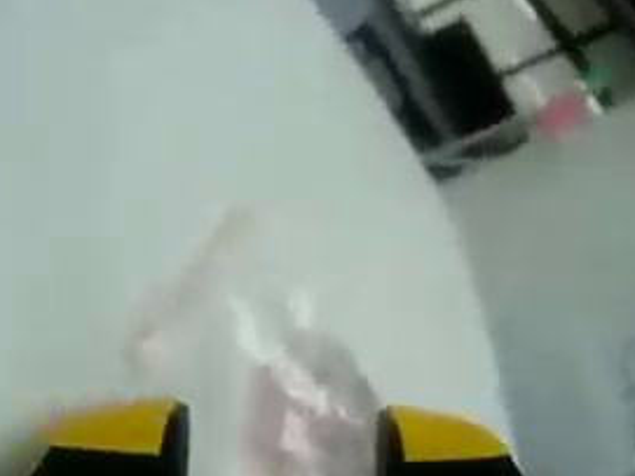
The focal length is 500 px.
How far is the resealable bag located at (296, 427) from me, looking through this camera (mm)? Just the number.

183

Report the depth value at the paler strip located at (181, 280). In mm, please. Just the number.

154

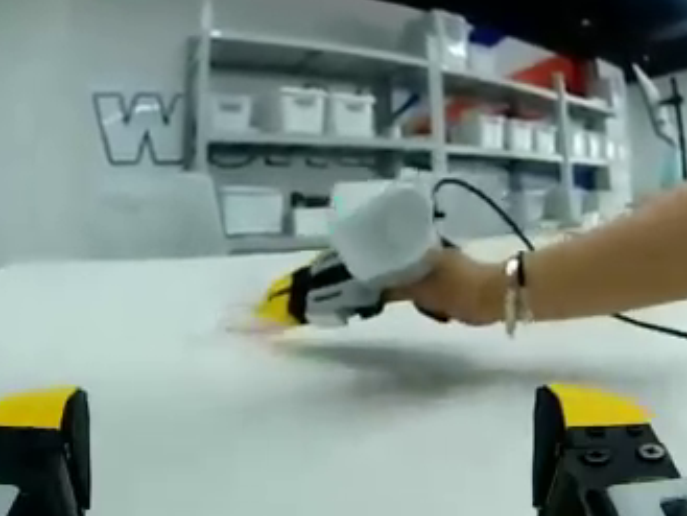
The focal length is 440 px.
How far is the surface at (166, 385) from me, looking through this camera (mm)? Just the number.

304

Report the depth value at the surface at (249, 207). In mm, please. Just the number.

2717

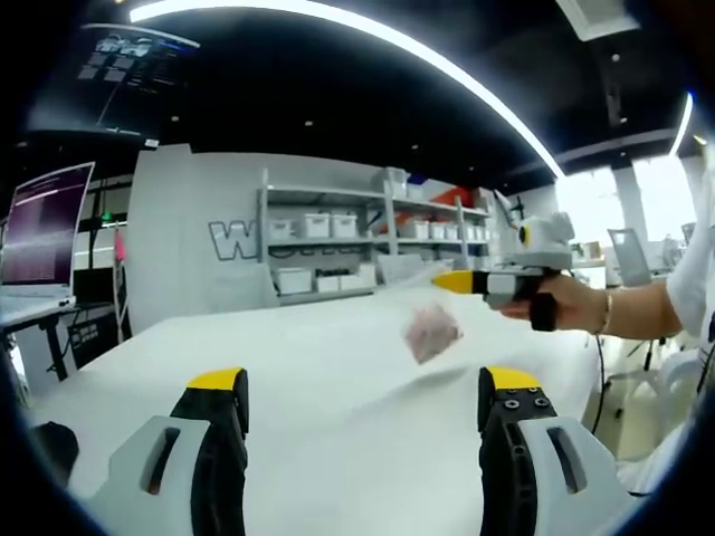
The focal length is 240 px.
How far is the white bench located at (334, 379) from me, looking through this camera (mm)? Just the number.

309

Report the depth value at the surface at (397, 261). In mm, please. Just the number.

1696

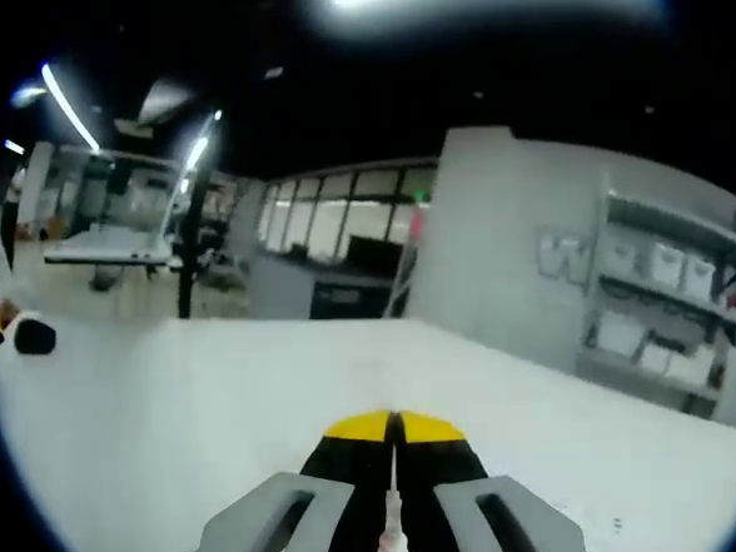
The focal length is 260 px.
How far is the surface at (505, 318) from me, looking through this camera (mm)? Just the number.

1110

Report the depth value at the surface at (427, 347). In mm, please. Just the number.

655

